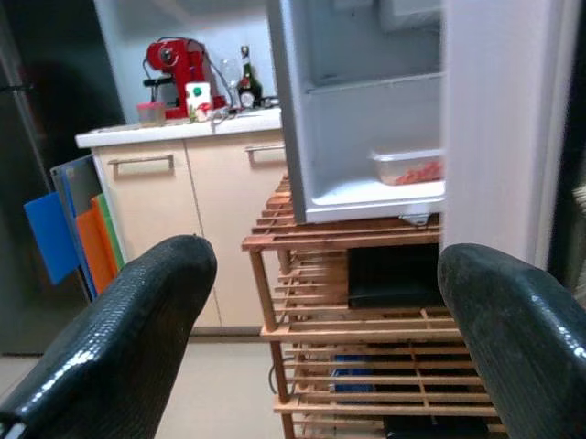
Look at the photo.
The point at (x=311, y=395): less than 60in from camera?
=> Yes.
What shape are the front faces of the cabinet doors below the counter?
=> Rectangular
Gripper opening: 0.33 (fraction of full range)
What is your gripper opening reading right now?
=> 0.33 of full range
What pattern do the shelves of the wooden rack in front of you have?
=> They are made of parallel wooden slats with gaps between them.
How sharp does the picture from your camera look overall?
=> Slightly soft and blurry
